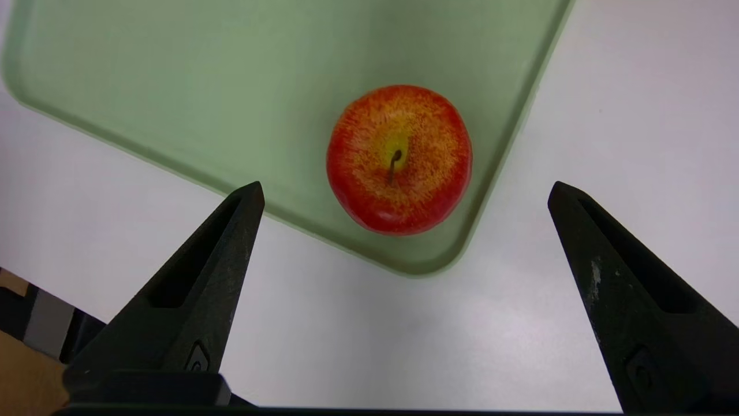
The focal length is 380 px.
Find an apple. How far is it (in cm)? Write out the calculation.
Position in the image: (399, 156)
Endpoints: (399, 85), (399, 235)
Size in the image = 235 − 85 = 150 px
Real size ≈ 7.3 cm
Distance = focal length × real size ÷ size in the image = 380 × 7.3 ÷ 150 = 18.5 cm
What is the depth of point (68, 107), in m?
0.294
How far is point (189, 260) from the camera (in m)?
0.086
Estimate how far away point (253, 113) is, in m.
0.263
